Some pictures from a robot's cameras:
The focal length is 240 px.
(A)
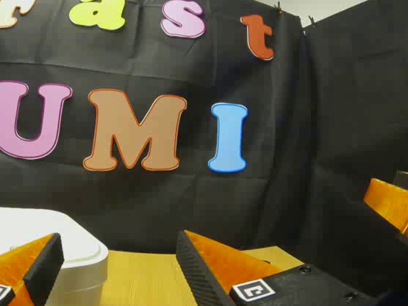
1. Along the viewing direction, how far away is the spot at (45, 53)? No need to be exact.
It's about 58 centimetres away.
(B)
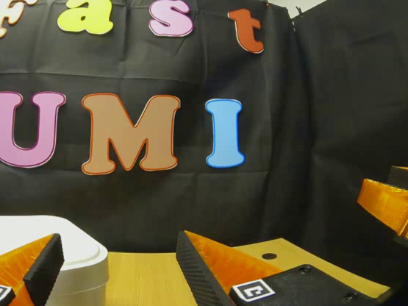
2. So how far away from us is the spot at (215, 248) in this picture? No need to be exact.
It's about 13 centimetres away.
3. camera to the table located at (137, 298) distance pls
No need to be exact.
Roughly 45 centimetres from the viewpoint.
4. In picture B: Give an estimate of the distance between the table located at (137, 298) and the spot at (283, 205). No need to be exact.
~66 centimetres
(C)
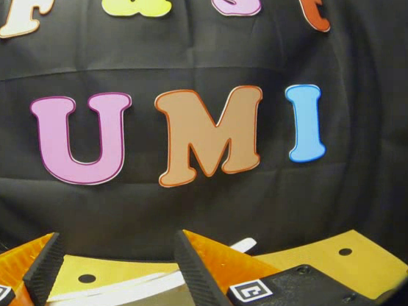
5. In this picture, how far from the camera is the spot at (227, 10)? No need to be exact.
Roughly 63 centimetres.
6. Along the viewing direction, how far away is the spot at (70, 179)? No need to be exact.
59 centimetres or so.
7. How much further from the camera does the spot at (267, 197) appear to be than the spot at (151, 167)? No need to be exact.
By about 13 centimetres.
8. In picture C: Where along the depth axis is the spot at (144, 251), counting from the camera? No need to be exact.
Somewhere near 70 centimetres.
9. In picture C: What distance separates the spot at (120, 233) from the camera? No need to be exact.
That's 66 centimetres.
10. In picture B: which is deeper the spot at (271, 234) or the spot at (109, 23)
It would be the spot at (271, 234).
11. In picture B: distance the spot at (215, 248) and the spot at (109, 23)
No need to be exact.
Roughly 89 centimetres in a straight line.
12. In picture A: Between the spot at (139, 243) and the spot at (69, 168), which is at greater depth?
The spot at (139, 243) lies farther out.
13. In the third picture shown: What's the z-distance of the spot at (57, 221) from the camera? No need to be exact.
Approximately 60 centimetres.
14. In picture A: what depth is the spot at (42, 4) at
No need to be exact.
Depth: 55 centimetres.
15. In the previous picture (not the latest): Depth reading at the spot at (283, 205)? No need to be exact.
Roughly 90 centimetres.
